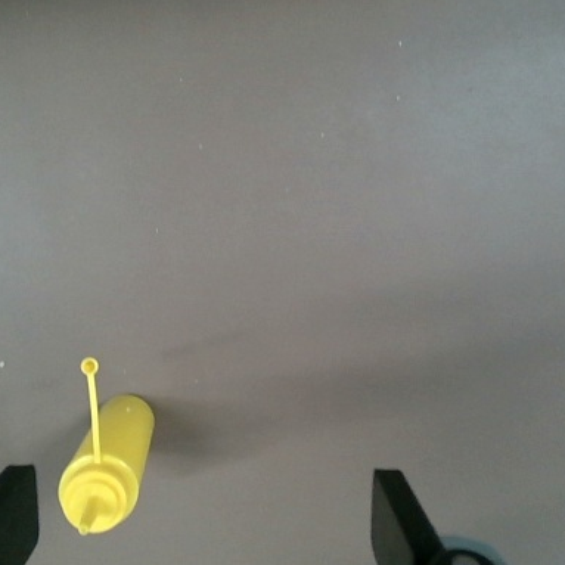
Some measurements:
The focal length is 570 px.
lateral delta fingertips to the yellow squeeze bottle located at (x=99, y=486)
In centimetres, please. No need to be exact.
7 centimetres to the left
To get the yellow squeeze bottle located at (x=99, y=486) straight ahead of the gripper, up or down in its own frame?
down
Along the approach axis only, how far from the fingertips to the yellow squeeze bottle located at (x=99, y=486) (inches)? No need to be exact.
6 inches
